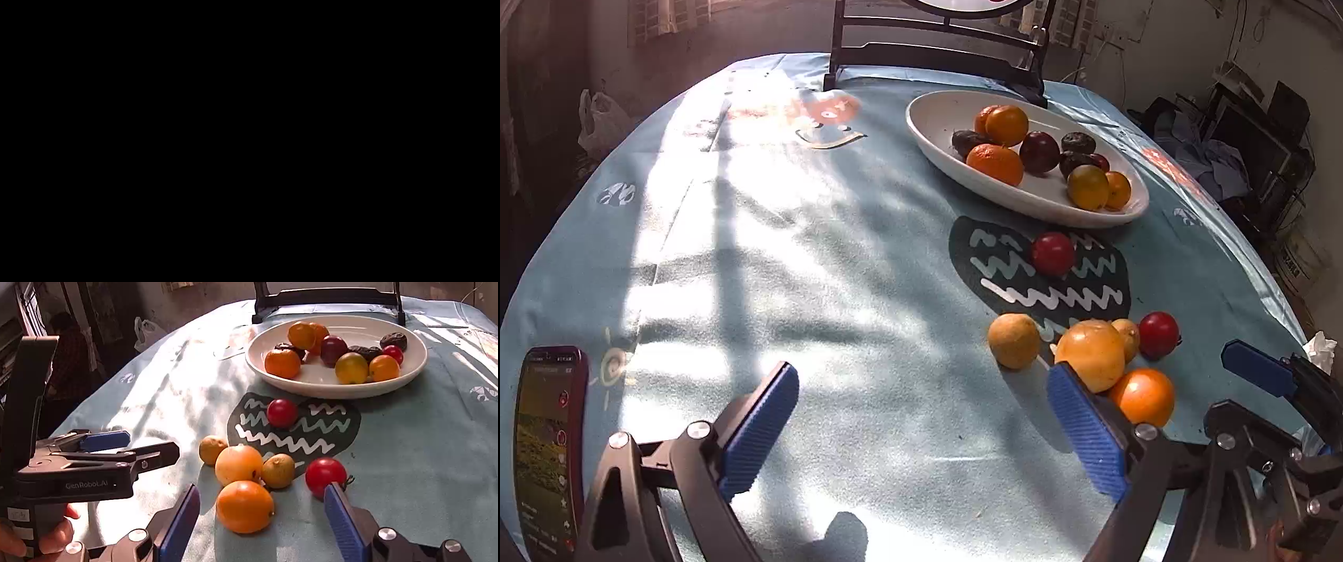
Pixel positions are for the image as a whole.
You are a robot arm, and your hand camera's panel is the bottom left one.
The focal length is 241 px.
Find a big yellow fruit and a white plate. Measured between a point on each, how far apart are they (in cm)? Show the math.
Big yellow fruit: pixel (239, 465), depth ≈ 18.1 cm
White plate: pixel (329, 390), depth ≈ 22.5 cm
Difference in the image plane ≈ 10.4 cm
Depth difference = 22.5 - 18.1 = 4.4 cm
Distance = sqrt(difference in the image plane^2 + depth difference^2) = sqrt(10.4^2 + 4.4^2) = 11.3 cm
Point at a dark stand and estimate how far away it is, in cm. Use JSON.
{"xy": [325, 299], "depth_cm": 51.6}
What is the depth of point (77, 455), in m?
0.12
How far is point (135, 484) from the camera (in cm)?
22.4
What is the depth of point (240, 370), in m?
0.36
